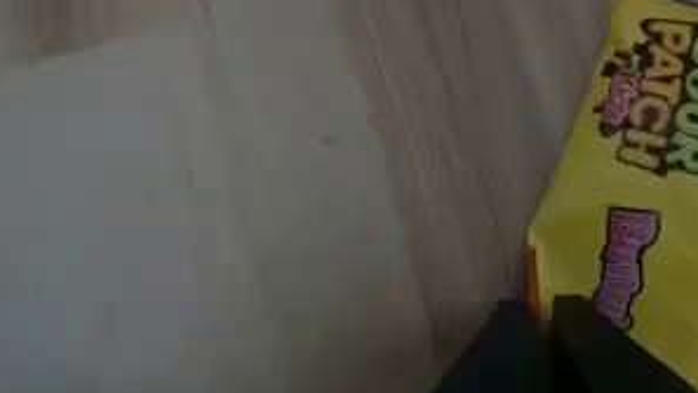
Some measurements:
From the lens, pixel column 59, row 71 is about 0.103 m away.
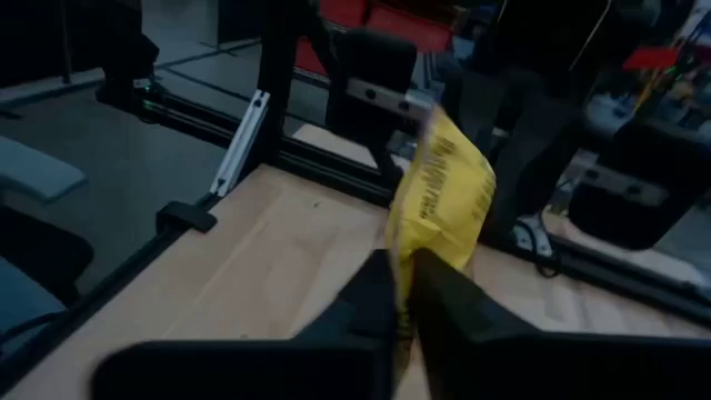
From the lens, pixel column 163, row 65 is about 2.806 m away.
